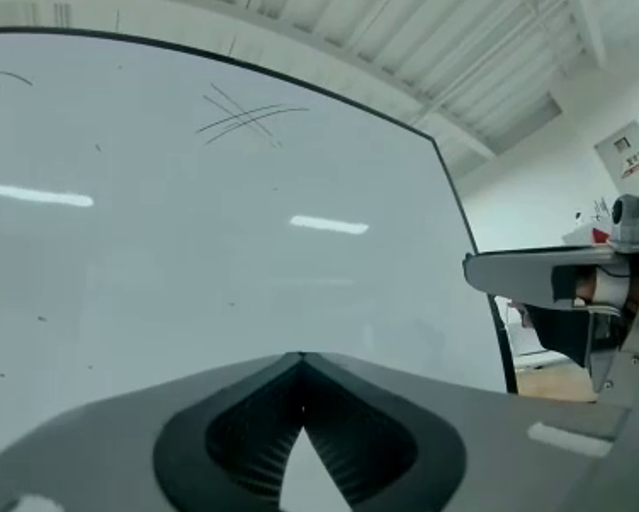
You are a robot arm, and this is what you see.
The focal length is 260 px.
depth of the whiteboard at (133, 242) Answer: 23.5cm
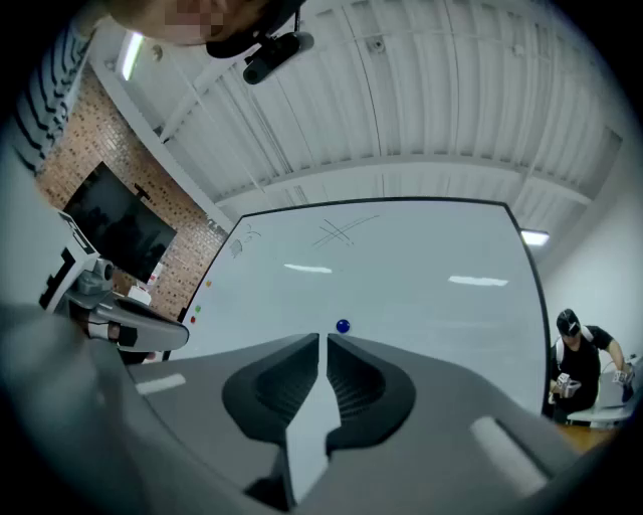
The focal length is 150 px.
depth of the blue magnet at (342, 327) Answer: 30.7cm
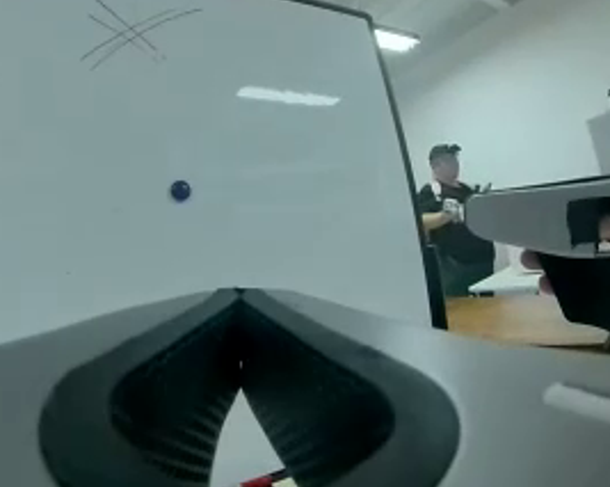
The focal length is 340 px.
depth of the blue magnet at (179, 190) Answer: 47.9cm
